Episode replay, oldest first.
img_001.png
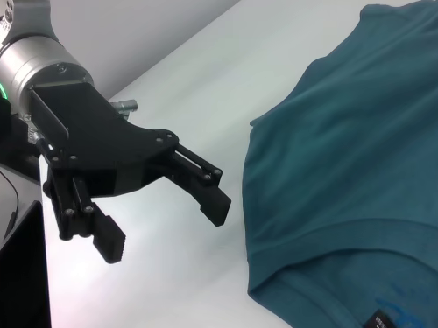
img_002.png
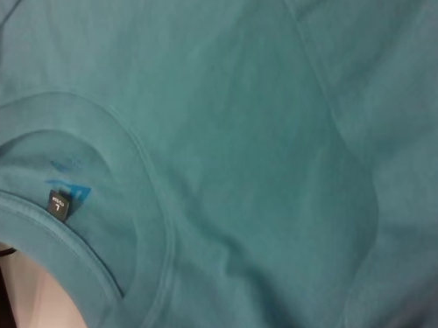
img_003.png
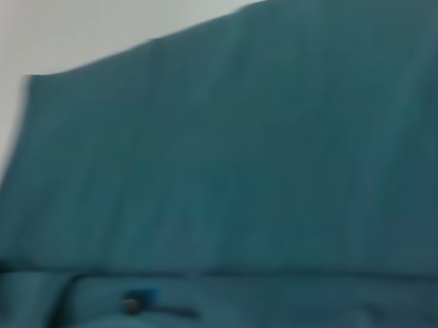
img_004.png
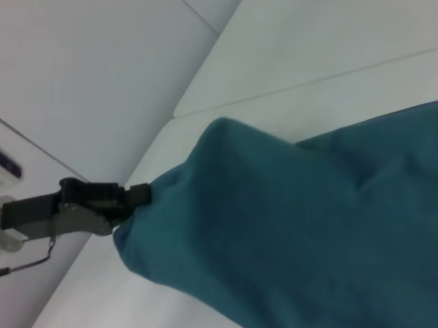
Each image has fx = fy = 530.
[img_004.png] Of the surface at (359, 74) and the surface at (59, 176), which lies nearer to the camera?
surface at (359, 74)

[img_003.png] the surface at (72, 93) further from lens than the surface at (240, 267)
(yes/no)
Yes.

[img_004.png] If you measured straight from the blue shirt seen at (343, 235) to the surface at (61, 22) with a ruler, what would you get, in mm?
696

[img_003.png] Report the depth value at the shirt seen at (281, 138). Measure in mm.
382

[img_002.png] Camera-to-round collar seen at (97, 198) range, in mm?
333

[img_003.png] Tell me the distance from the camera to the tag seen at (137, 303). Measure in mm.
385

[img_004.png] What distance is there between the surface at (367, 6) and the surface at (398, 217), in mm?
357

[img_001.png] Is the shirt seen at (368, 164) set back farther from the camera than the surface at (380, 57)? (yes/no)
No.

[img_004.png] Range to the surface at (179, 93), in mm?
1034

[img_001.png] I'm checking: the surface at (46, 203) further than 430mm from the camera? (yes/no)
Yes.

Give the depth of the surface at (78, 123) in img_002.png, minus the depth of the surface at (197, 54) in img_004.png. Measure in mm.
-720

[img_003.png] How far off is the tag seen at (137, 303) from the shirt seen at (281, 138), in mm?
157

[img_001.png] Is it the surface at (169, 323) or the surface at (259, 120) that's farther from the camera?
surface at (259, 120)

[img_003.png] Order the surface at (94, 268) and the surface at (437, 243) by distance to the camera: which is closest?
surface at (437, 243)

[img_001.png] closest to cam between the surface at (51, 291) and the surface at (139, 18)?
surface at (51, 291)

